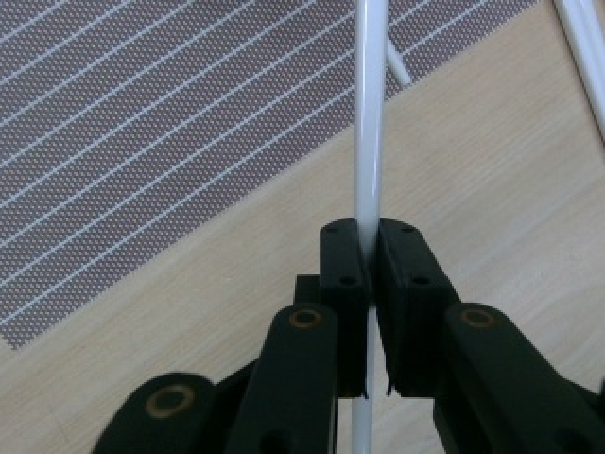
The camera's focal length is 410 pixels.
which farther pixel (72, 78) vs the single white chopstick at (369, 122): pixel (72, 78)
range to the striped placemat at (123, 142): 6.8 inches
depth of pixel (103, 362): 7.1 inches
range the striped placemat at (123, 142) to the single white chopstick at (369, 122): 4.8 inches
